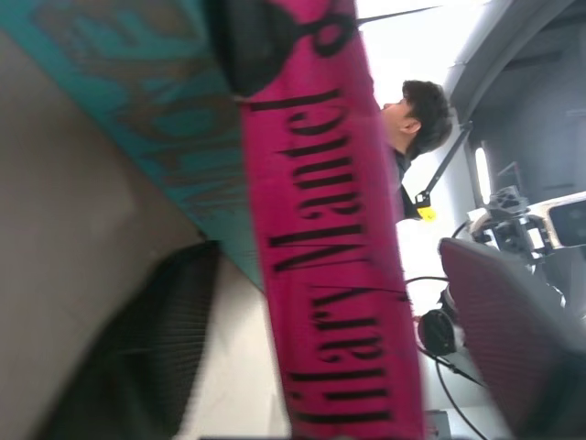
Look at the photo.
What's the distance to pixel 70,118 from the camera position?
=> about 7.7cm
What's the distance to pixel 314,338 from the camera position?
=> about 7.0cm
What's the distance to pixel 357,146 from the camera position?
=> about 6.6cm
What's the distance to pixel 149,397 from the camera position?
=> about 6.3cm
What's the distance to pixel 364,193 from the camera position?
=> about 6.8cm
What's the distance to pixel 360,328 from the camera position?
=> about 7.0cm
